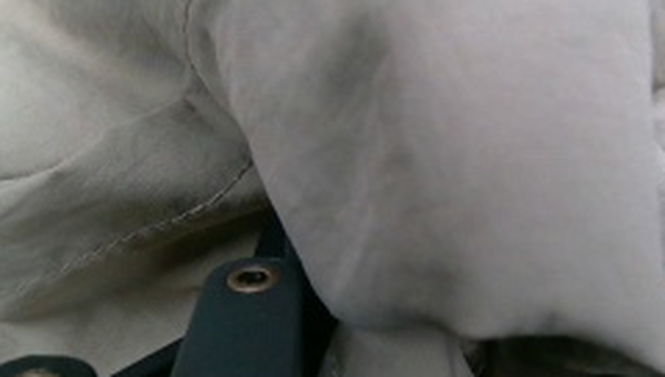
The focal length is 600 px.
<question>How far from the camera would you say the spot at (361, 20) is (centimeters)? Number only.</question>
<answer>7.0</answer>
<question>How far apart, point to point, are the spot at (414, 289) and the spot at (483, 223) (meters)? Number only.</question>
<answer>0.011</answer>
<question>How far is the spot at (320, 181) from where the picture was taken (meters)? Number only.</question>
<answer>0.076</answer>
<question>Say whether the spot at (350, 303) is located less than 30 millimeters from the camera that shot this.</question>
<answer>no</answer>
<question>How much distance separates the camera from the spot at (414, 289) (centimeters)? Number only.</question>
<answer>6.8</answer>
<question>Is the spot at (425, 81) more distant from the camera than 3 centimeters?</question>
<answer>yes</answer>
